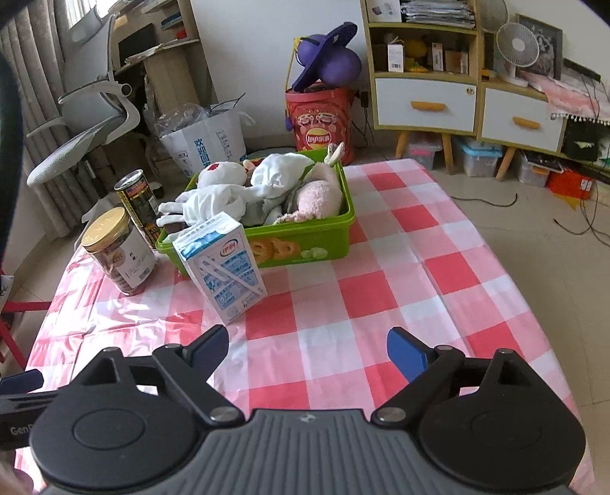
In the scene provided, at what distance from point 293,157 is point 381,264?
0.174 metres

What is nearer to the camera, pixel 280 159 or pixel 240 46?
pixel 280 159

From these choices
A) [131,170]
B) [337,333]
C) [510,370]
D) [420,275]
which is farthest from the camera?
[131,170]

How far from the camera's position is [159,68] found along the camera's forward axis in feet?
3.019

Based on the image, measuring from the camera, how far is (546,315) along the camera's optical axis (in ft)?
1.747

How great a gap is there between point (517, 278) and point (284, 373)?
2.342 feet

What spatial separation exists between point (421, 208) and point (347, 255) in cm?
14.6

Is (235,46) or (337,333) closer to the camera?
(337,333)

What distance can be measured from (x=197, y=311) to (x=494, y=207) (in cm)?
97.8

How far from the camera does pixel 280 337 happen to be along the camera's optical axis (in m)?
0.282

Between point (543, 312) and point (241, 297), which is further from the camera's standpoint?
point (543, 312)

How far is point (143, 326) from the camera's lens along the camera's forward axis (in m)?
0.319

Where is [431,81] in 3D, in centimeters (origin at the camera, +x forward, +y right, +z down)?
(72.7, 41.1, -60.5)

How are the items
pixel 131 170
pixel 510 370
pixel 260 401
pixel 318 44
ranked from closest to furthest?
pixel 510 370 → pixel 260 401 → pixel 318 44 → pixel 131 170

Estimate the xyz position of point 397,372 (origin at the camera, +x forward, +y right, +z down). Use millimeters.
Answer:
(236, 82, 97)

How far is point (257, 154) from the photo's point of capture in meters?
1.310

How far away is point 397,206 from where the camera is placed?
0.404 metres

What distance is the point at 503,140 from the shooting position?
30.72 inches

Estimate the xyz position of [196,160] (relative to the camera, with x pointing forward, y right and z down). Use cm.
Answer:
(105.6, -45.6, -43.4)

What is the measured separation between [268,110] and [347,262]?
3.860 feet

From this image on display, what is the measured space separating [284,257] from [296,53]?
37.75 inches

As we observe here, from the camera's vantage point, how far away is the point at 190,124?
1.006 metres

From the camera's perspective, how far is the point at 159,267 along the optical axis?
1.287ft
